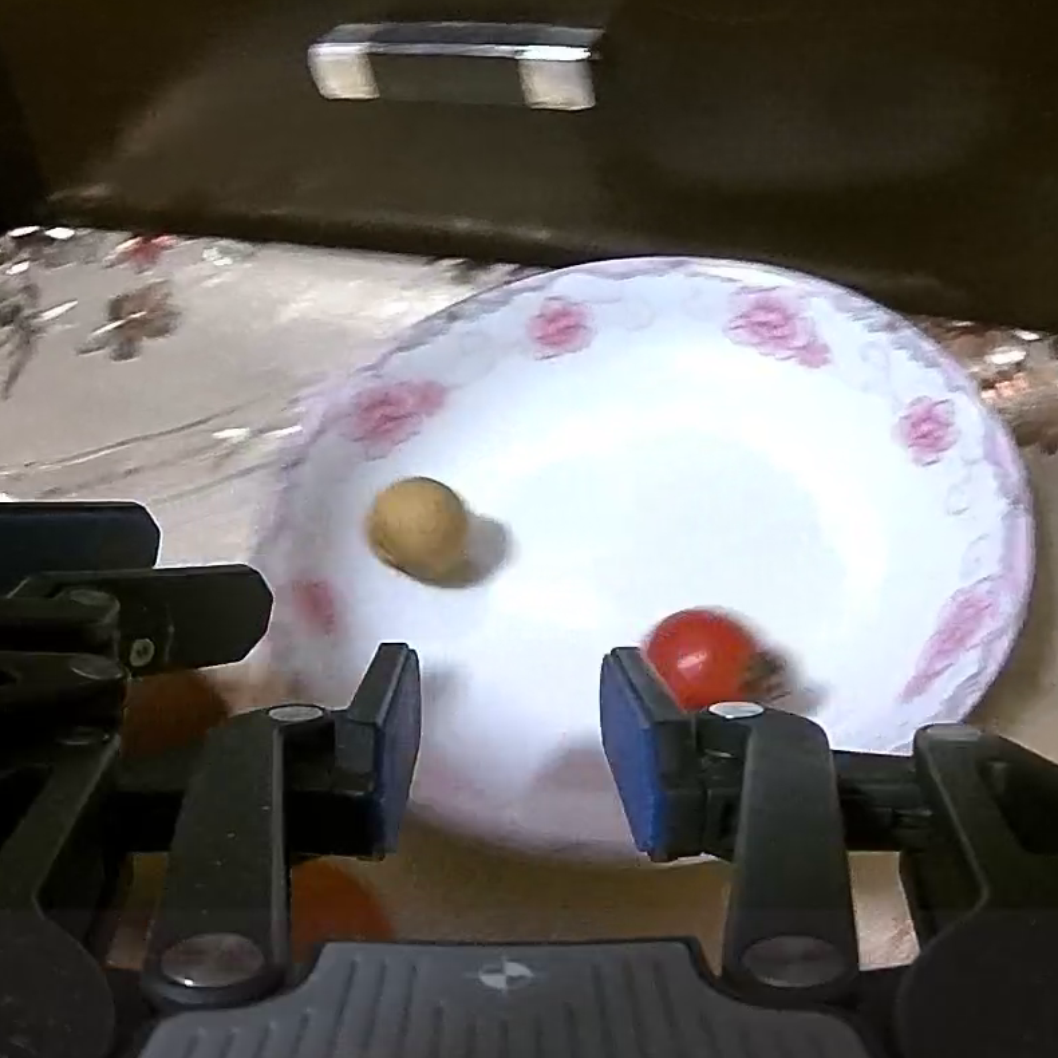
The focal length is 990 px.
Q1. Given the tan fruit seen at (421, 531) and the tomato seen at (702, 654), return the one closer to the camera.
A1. The tomato.

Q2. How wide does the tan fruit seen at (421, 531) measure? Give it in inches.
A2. 1 in.

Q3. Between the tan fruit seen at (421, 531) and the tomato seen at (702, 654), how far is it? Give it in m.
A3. 0.08 m.

